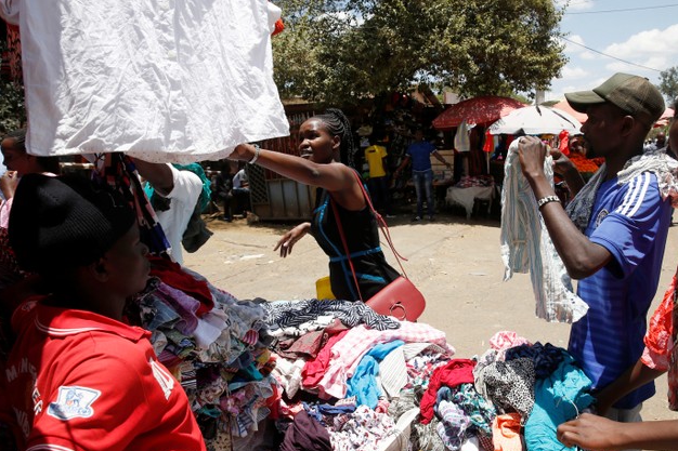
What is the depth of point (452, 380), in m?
2.252
